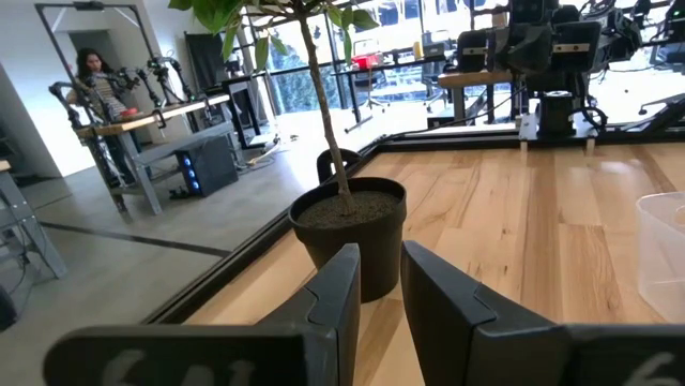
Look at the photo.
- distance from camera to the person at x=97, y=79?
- About 3136 mm
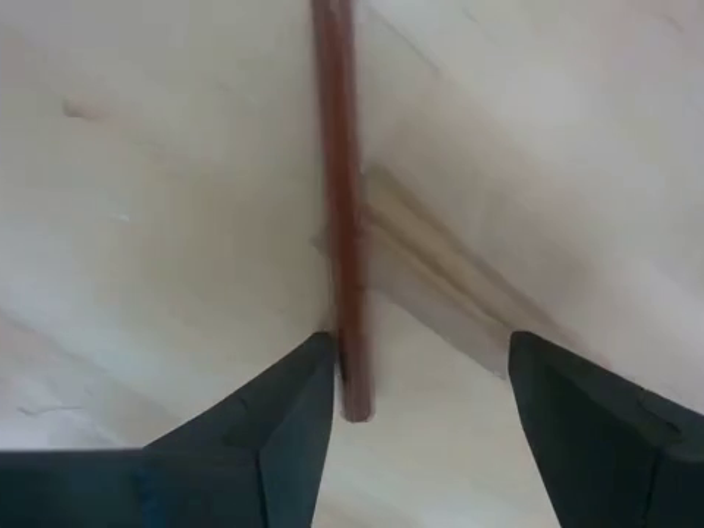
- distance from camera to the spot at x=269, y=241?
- About 96 mm
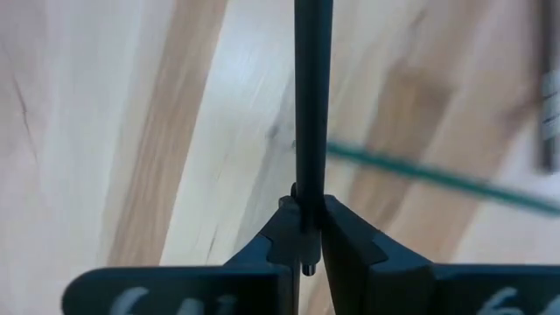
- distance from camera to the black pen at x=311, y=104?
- About 89 mm
